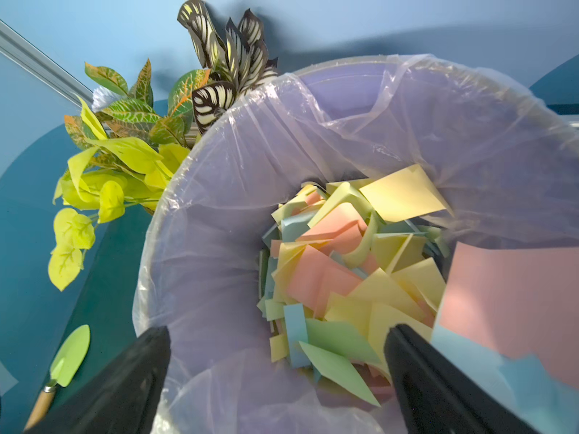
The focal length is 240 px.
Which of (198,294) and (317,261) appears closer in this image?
(198,294)

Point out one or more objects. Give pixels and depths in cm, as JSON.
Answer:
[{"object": "purple bin", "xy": [226, 188], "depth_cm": 21.1}, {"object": "green trowel", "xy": [71, 355], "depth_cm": 48.0}, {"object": "pink sticky note", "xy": [527, 311], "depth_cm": 12.3}]

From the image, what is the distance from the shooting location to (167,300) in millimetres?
159

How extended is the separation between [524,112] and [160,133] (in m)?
0.301

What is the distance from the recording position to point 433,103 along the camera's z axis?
0.536 ft

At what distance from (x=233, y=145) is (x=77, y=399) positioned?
0.554 feet

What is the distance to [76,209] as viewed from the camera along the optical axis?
24.9cm

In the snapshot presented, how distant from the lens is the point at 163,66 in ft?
1.199

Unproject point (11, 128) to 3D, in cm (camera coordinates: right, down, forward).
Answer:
(-49.5, -14.6, 39.0)

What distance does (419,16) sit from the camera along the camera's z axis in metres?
0.258

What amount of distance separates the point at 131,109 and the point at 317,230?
0.215m

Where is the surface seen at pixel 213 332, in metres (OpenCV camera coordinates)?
(-0.057, 0.080, 0.180)

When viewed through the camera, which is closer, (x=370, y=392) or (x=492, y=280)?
(x=492, y=280)

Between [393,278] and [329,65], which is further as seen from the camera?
[393,278]

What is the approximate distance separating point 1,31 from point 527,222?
0.660 meters

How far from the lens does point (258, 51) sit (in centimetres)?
24.0

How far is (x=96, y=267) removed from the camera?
0.547 meters

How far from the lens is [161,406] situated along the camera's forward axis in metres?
0.120
